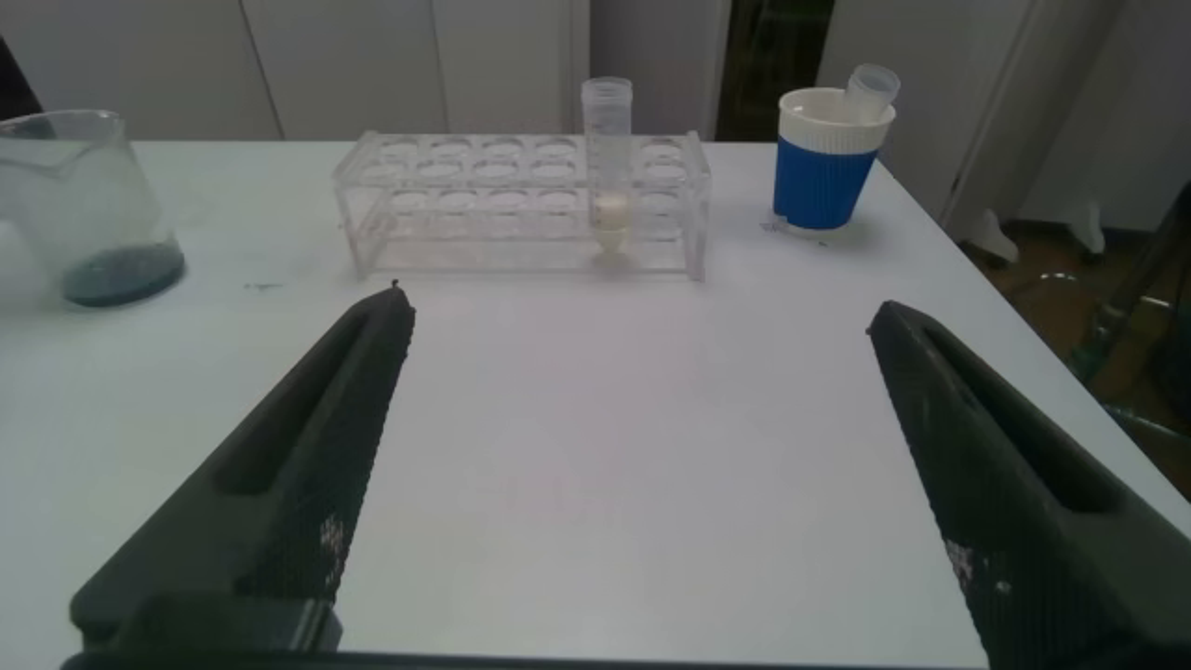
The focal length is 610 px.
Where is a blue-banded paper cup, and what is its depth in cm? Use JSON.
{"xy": [829, 146], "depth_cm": 40.5}
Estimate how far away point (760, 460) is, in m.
0.29
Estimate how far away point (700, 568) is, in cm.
25.1
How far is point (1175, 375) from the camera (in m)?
1.23
